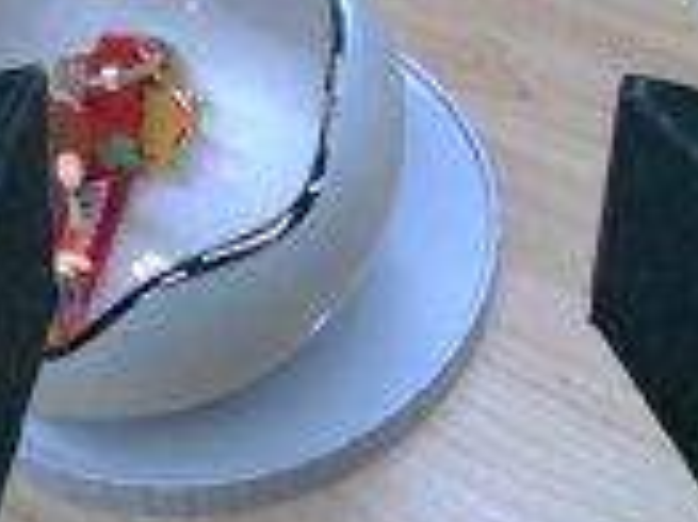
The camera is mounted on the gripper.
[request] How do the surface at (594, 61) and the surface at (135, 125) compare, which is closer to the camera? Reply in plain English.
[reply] Closer: the surface at (135, 125)
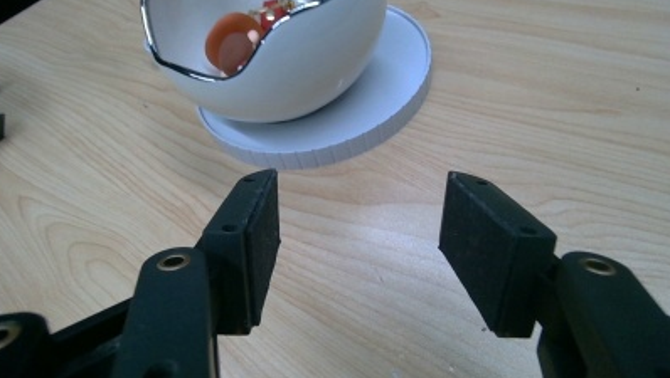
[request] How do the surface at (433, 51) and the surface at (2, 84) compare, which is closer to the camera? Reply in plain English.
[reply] Closer: the surface at (433, 51)
